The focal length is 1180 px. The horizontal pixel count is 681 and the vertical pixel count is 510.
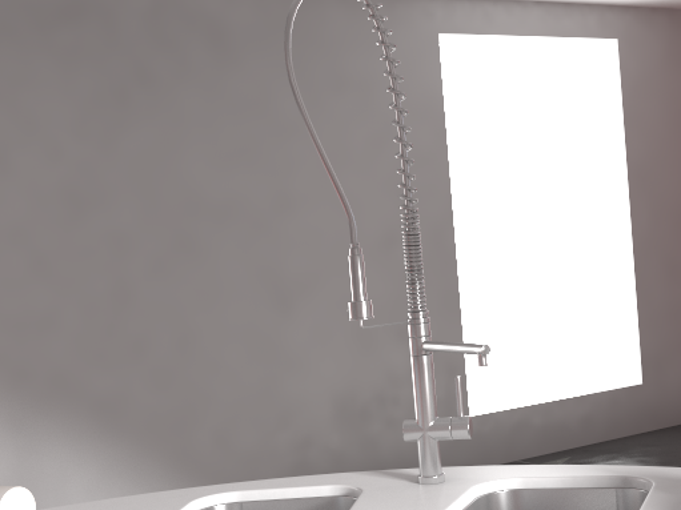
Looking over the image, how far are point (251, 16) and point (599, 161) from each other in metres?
2.53

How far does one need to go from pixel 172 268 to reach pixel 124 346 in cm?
43

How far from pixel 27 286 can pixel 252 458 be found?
136cm

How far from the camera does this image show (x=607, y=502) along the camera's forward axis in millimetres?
2027

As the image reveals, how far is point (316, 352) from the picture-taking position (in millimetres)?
6014

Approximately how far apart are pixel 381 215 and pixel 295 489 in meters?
4.09

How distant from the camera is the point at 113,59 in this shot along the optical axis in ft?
18.3

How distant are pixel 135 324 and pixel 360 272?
3.66 m

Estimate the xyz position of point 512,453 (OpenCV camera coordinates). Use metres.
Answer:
(0.97, 1.12, 6.59)

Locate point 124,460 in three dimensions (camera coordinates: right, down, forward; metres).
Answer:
(-0.99, 0.95, 5.52)

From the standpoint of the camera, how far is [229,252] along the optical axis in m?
5.80

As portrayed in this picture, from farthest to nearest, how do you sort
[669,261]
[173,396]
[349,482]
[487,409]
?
[669,261] > [487,409] > [173,396] > [349,482]

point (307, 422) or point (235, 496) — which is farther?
point (307, 422)

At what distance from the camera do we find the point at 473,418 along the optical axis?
255 inches

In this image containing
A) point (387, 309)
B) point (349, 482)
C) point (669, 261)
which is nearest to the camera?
point (349, 482)

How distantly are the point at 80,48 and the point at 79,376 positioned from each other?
148 centimetres

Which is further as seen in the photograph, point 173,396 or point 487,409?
point 487,409

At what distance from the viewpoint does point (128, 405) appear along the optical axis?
5541mm

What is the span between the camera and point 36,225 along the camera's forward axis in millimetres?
5371

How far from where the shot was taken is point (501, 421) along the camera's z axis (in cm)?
656

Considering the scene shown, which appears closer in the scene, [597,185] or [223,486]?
[223,486]

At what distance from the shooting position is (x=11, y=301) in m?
5.31

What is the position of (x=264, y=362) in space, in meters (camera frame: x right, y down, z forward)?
(-0.37, 0.53, 5.87)
